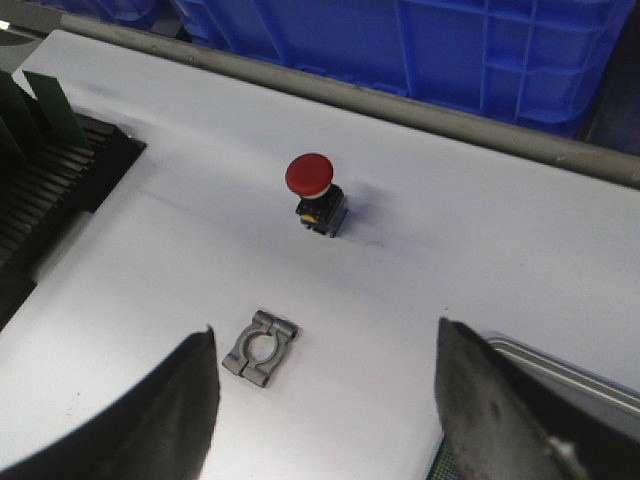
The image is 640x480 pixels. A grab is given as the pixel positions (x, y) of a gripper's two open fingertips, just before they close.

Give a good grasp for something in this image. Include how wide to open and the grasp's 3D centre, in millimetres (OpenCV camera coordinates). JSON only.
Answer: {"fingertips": [[231, 332], [295, 366]], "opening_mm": 63, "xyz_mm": [-44, 97, 396]}

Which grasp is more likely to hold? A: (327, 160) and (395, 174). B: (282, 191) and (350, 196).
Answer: B

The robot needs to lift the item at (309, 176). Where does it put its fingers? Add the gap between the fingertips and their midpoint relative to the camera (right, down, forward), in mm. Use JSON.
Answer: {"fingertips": [[283, 208], [350, 179]], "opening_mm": 60, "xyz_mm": [0, -28, 402]}

